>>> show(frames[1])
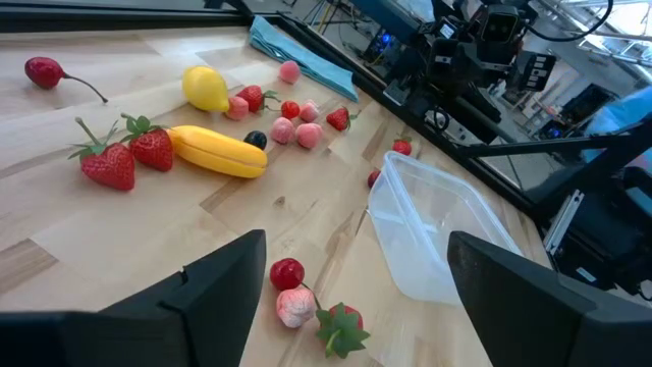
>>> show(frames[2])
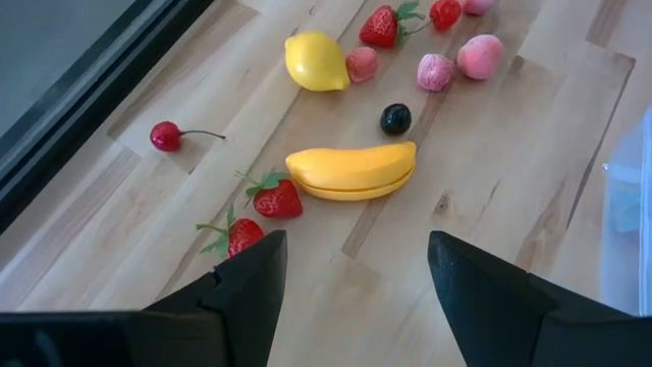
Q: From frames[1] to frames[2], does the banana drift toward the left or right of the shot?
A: right
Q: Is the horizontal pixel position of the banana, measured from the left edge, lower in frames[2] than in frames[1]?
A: no
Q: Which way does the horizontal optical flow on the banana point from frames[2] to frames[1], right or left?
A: left
